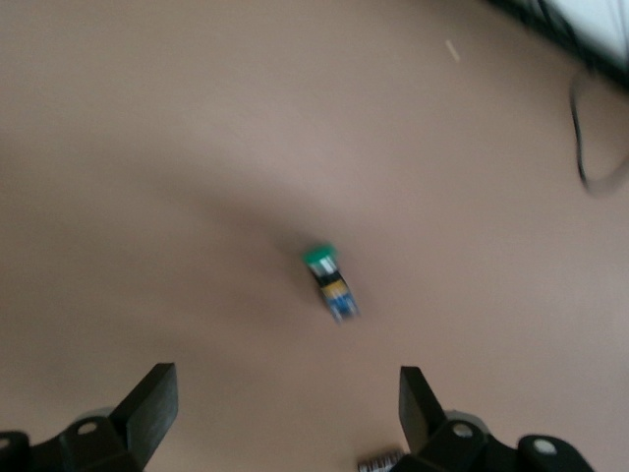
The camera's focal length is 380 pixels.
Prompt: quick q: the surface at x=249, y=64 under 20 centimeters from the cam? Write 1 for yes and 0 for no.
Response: 0

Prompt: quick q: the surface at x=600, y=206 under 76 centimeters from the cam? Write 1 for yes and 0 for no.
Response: 1

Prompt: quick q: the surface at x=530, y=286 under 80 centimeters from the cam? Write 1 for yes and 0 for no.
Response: 1

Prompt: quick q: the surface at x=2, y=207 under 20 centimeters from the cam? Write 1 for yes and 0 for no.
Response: 0

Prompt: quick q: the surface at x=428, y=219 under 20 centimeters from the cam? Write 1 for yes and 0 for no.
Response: 0

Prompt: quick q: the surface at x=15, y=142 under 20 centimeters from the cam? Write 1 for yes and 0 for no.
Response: 0

